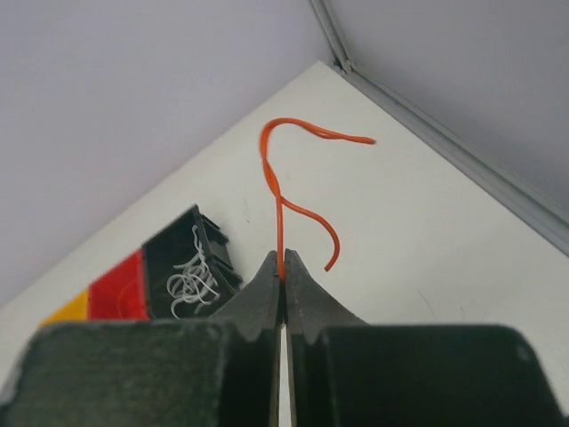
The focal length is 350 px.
please estimate depth for the spot at (537,291)
(in mm)
Approximately 333 millimeters

Say how far the spot at (249,189) is from the spot at (232,24). (in mm)
Approximately 318 millimeters

how far apart the spot at (313,290) and the spot at (537,291)
(in mm)
Approximately 336 millimeters

Of the two, the spot at (468,157) and the spot at (232,24), which one is farther back?
The spot at (232,24)

Estimate how far the spot at (145,221) lies from the spot at (126,152) in the physical scene. (in mm)
Approximately 154 millimeters

What's the camera depth reading for the spot at (249,189) (mm)?
Approximately 637 millimeters

